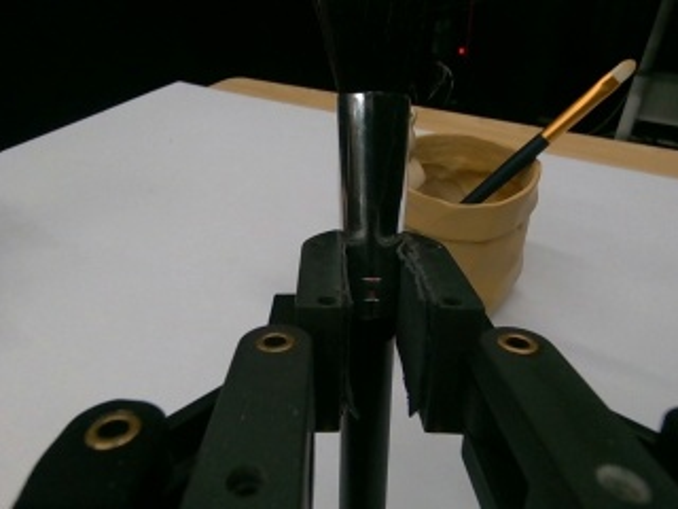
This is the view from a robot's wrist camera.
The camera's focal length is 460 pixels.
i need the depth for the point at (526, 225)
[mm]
223mm
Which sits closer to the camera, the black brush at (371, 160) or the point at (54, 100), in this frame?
the black brush at (371, 160)
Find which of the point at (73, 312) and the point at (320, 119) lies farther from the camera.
the point at (320, 119)
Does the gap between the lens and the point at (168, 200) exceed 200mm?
yes
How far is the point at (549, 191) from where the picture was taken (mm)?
344mm
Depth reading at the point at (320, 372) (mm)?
76mm
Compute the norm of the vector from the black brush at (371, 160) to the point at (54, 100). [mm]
1248mm
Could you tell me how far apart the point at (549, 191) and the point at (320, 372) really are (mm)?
318mm
